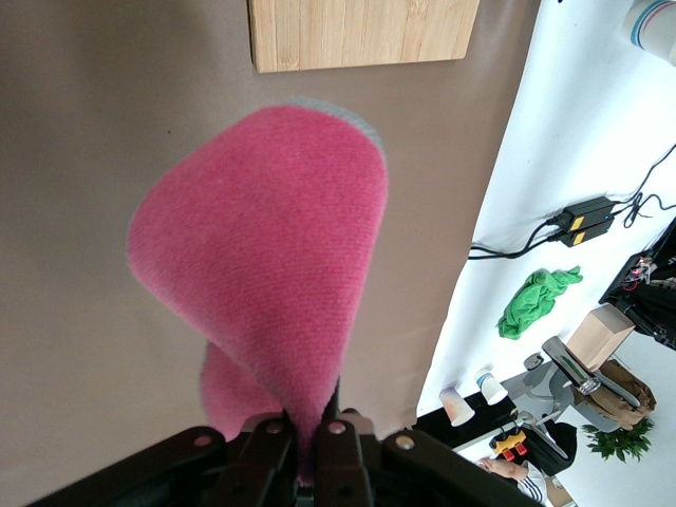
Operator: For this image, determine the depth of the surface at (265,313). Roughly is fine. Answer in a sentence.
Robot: The depth is 13 centimetres.
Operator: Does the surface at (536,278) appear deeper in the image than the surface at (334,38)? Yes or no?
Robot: yes
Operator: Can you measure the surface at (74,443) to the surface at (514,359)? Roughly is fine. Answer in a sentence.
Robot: I'd say 110 centimetres.
